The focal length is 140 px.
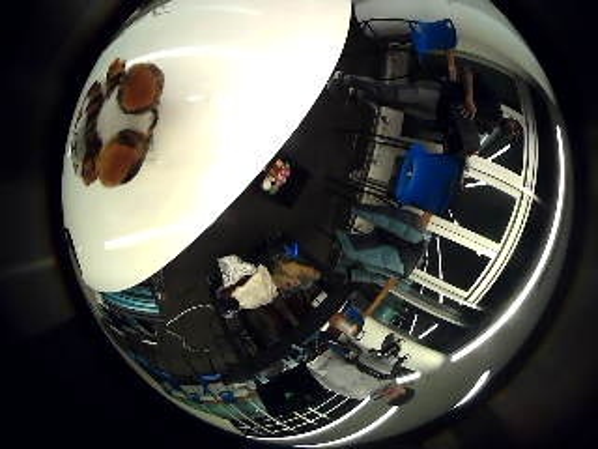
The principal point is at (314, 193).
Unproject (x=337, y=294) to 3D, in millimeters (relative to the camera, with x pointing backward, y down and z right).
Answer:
(-697, 627, 116)

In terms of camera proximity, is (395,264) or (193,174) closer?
(193,174)

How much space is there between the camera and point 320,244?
5.998 feet

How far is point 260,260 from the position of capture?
0.936 metres

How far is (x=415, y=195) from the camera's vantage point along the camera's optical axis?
0.912 metres

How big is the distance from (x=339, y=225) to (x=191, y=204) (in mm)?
2048

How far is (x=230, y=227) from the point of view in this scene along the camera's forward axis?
88.4cm

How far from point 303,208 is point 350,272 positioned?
754 mm

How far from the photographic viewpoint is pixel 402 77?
1.035 metres

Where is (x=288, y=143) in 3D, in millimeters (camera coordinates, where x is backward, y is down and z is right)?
(-1061, -368, -231)

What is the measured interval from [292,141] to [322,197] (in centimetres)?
72.6

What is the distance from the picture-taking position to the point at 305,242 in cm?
157.6

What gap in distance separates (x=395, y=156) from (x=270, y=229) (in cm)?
196.4

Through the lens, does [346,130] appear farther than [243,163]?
Yes

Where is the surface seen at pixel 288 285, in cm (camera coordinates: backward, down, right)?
(-81.6, 65.3, -19.8)

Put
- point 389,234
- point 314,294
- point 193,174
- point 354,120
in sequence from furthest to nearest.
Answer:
1. point 314,294
2. point 354,120
3. point 389,234
4. point 193,174

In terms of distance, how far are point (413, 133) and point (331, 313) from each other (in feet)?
8.009

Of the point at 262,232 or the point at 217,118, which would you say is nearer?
the point at 217,118

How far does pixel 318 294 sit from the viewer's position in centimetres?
233.8

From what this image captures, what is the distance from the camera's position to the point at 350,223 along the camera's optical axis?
85.53 inches

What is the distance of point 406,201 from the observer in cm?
95.1

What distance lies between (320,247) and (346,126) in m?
1.621

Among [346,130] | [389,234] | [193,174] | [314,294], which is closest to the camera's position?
[193,174]
